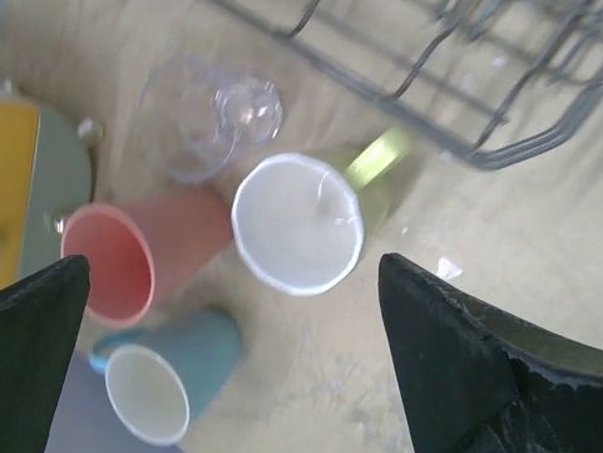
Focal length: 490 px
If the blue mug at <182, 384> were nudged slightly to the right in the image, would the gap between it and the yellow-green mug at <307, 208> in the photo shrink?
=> yes
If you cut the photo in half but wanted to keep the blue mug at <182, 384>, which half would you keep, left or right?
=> left
